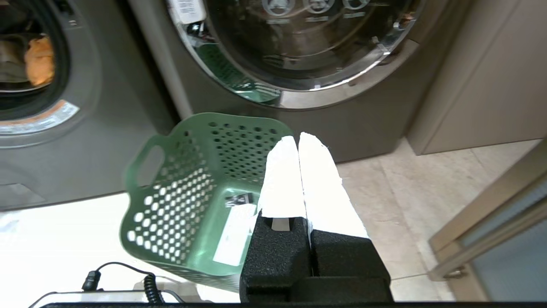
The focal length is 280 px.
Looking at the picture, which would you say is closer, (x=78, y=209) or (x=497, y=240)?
(x=497, y=240)

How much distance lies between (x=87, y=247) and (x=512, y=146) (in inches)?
57.40

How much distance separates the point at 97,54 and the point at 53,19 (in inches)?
3.52

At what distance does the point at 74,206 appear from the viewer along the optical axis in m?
0.902

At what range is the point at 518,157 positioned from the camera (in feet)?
3.154

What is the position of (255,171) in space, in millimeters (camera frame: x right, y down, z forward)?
(-61, 49, 835)

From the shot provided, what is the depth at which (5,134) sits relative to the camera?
0.671 m

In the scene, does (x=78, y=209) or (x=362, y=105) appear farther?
(x=78, y=209)

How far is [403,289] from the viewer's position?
2.353 feet

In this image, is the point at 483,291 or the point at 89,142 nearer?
the point at 483,291

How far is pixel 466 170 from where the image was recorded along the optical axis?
931 millimetres

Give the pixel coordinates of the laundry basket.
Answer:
(192, 192)

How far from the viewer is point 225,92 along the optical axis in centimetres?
64.5

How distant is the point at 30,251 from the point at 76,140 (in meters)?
0.410

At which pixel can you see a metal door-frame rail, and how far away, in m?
(505, 232), 0.456 m

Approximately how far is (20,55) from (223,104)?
575 millimetres

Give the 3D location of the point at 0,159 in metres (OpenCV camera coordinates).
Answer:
(-0.709, 0.012, 0.703)

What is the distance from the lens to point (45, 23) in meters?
0.526

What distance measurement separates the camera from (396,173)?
0.930m
